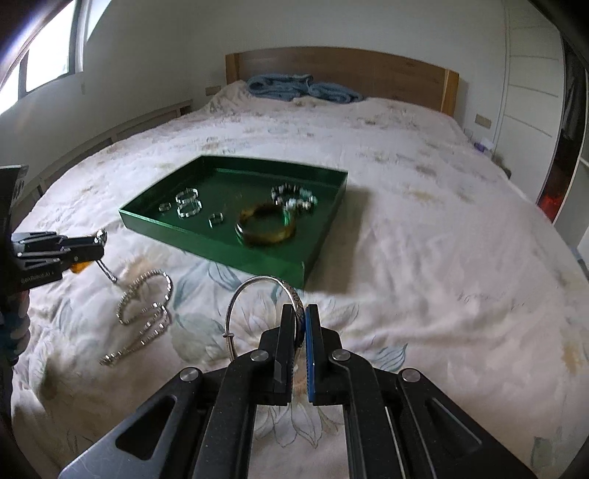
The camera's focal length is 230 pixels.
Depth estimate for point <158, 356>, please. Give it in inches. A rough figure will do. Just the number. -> 6
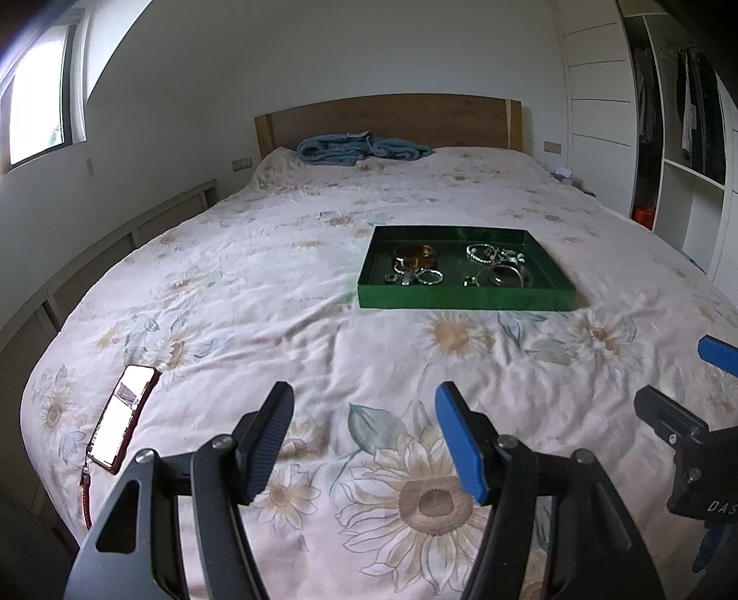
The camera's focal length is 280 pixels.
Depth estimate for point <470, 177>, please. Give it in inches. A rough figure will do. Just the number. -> 44
